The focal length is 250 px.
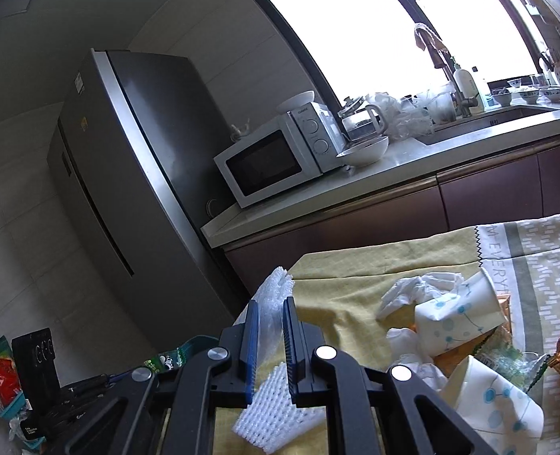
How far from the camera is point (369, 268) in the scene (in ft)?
1.230

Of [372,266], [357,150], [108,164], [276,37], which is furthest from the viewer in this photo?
[276,37]

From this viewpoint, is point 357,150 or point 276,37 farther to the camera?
point 276,37

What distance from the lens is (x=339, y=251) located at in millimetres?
479

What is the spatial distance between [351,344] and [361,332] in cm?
2.0

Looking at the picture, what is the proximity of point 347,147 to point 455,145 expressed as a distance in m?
0.488

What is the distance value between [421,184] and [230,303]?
75.3 centimetres

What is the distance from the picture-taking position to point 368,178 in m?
0.576

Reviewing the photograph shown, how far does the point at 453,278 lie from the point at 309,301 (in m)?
0.217

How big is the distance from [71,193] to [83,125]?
1.505 feet

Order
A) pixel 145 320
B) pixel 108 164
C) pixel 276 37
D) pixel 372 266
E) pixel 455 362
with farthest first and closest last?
pixel 145 320, pixel 276 37, pixel 108 164, pixel 372 266, pixel 455 362

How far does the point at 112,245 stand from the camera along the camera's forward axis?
992 millimetres

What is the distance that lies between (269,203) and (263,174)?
117mm

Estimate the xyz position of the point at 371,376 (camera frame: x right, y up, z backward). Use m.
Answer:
(0.031, -0.048, -0.066)

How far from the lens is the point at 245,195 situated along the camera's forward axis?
0.978 meters

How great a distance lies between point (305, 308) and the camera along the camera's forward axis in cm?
34.0

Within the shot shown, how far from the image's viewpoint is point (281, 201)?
0.783m

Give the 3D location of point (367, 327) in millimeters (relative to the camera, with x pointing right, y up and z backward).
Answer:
(106, -116, -261)

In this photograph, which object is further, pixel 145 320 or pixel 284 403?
pixel 145 320

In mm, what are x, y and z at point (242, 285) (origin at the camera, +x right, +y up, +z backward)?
(-147, -228, -948)

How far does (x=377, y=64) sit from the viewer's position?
3.117 feet

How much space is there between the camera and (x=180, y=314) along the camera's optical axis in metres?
1.002

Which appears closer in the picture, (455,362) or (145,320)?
(455,362)
